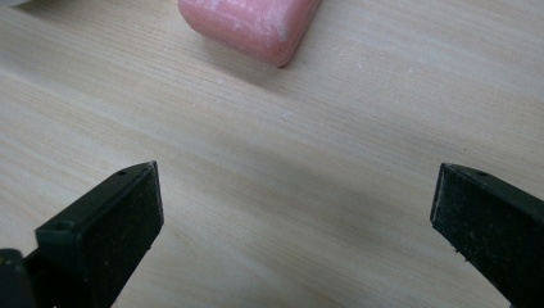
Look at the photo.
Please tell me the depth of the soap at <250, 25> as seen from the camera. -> Estimated at 11.2 cm.
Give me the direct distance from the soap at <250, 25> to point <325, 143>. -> Just about 6.3 cm.
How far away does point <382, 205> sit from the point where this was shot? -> Roughly 13.2 cm from the viewpoint.
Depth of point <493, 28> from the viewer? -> Point <493, 28> sits about 12.8 cm away.
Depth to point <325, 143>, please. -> Approximately 13.6 cm.
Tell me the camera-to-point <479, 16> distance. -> 12.9 cm, roughly.
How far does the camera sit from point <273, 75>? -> It's roughly 14.1 cm from the lens.
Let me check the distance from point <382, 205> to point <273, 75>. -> About 8.3 cm.
